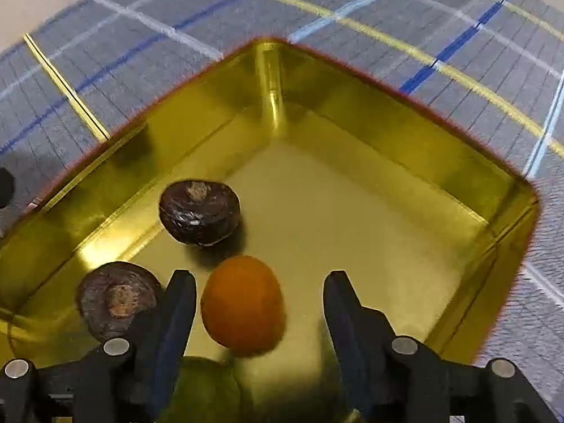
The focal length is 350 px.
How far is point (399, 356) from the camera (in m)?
0.071
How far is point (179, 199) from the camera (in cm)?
15.9
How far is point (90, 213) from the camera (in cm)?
17.3
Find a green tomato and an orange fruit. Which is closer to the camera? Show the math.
Green tomato: at (202, 410), depth ≈ 10.5 cm
Orange fruit: at (243, 308), depth ≈ 12.7 cm
Comparison: 10.5 < 12.7
Closer: green tomato
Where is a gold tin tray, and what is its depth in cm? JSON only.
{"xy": [347, 175], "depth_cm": 18.7}
